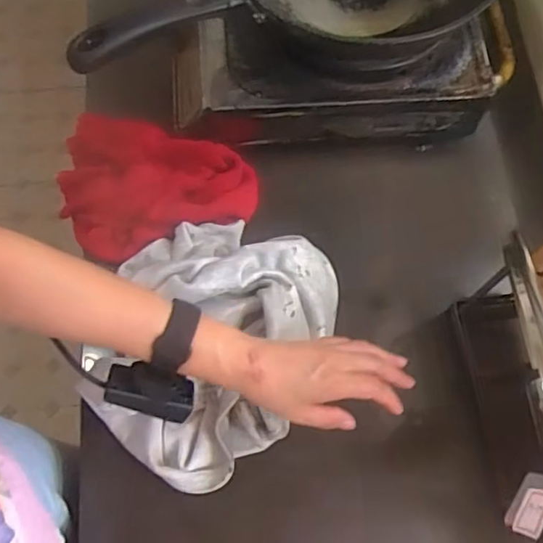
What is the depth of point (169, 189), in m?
0.65
